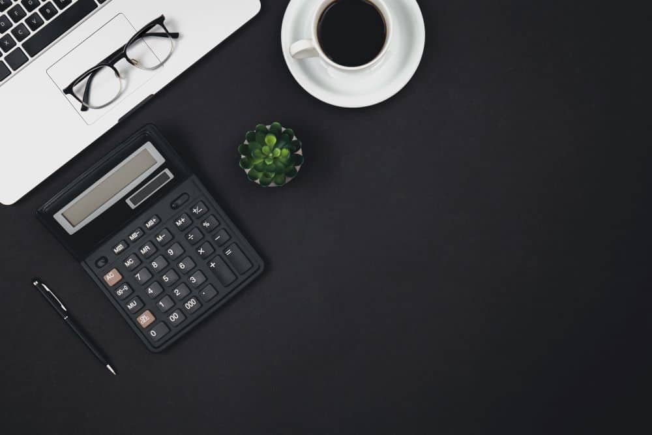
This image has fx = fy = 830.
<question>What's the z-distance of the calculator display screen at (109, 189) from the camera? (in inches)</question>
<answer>35.4 inches or so.</answer>
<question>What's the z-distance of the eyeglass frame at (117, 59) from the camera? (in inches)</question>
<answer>35.4 inches or so.</answer>
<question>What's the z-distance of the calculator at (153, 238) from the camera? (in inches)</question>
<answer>35.9 inches or so.</answer>
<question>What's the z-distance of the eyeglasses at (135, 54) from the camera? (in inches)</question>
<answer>35.7 inches or so.</answer>
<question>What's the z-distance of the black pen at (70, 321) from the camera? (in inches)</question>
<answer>36.7 inches or so.</answer>
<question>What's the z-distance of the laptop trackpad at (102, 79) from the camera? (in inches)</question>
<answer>35.7 inches or so.</answer>
